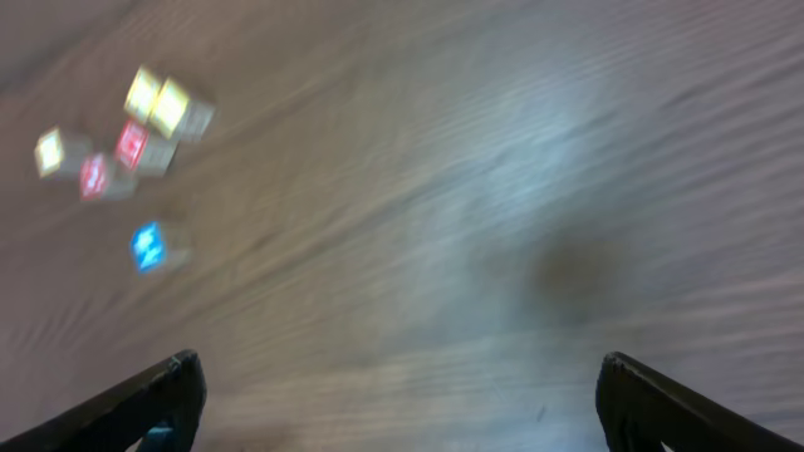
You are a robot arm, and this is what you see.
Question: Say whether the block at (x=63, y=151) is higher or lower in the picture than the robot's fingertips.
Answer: Higher.

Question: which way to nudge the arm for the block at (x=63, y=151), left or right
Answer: Left.

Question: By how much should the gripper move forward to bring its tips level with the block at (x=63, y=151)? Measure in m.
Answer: 0.293 m.

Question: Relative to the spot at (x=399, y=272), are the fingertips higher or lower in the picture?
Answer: Lower.

